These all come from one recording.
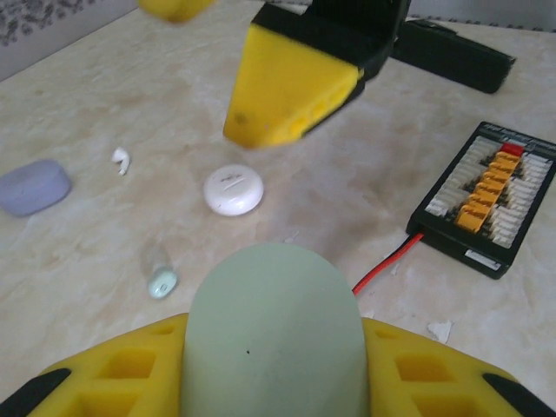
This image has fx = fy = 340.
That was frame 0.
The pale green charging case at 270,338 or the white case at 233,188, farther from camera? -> The white case
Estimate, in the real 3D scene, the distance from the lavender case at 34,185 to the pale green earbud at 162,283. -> 16 cm
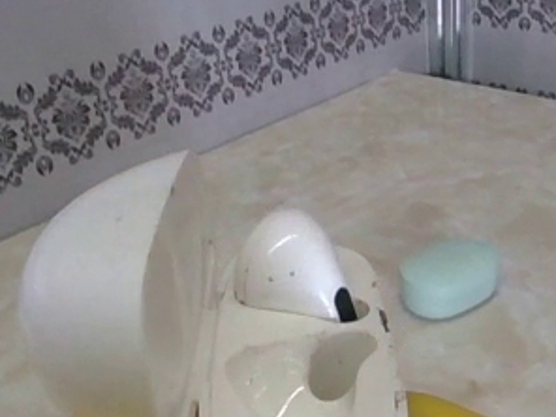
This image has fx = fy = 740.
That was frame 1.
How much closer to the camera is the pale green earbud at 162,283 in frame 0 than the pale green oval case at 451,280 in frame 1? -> 17 cm
